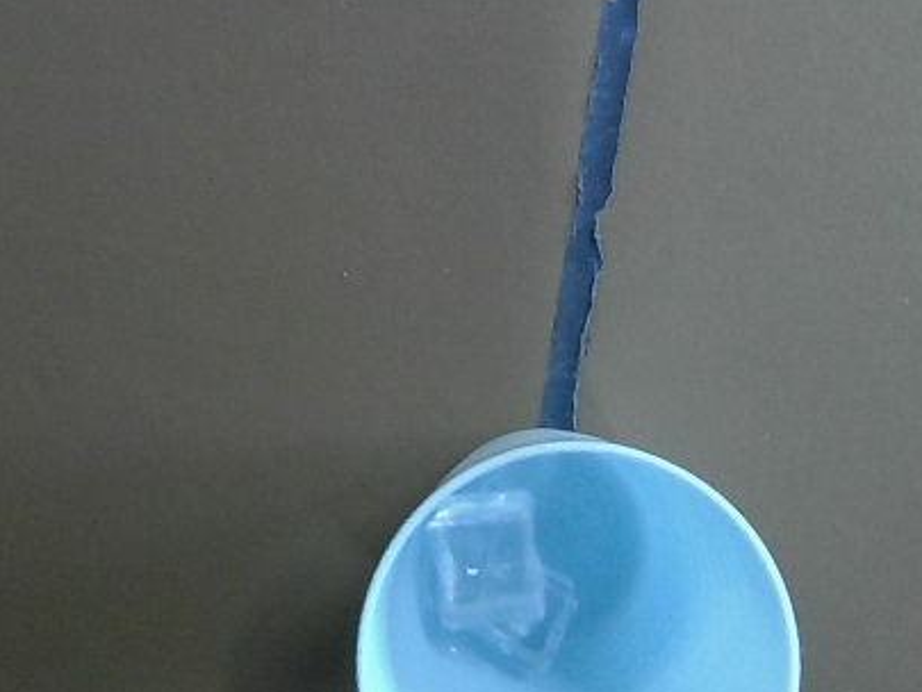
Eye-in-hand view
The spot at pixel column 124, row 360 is zero centimetres above the tabletop.
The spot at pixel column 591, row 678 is two centimetres above the tabletop.
